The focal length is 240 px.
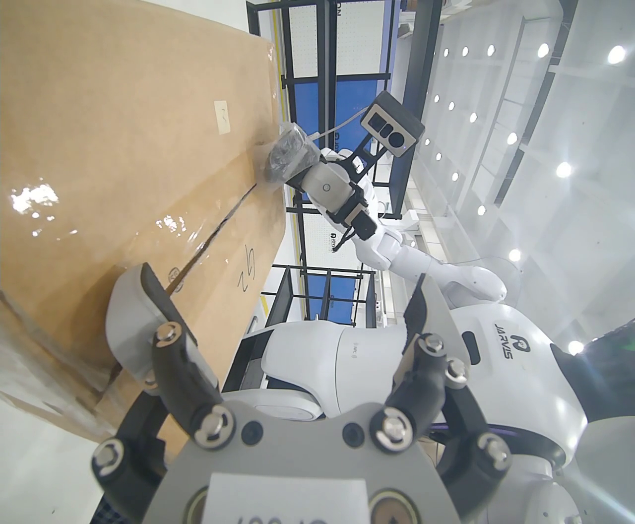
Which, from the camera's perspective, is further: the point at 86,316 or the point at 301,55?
the point at 301,55

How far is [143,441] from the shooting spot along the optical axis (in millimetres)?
67

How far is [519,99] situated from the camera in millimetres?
4078

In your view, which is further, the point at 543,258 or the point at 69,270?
the point at 543,258

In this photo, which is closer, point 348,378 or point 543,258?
point 348,378

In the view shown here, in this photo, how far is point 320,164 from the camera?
271 mm

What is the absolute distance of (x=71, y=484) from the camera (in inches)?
7.86

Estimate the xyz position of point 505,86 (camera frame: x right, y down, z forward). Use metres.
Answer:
(3.853, -3.437, 4.159)

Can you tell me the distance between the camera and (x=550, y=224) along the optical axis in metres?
3.790

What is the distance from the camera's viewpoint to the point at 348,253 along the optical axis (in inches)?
147.12

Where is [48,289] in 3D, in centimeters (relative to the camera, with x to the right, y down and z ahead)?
(-7.6, 0.7, 6.6)

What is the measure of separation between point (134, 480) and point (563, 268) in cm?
543.9

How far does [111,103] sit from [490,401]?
0.539 meters

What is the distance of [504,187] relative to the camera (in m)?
4.556

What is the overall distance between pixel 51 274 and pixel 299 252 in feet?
12.755

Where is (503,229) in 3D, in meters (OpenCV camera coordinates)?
(3.999, -0.743, 4.572)

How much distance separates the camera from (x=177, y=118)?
115 millimetres

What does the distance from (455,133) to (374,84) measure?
4.218 meters

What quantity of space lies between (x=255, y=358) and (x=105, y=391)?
0.585m

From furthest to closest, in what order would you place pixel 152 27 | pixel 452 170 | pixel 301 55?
1. pixel 452 170
2. pixel 301 55
3. pixel 152 27

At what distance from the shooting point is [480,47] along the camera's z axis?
4.468 meters

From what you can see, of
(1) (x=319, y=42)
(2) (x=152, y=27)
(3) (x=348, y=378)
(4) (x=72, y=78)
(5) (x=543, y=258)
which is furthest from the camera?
(5) (x=543, y=258)

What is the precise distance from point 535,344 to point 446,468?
508mm
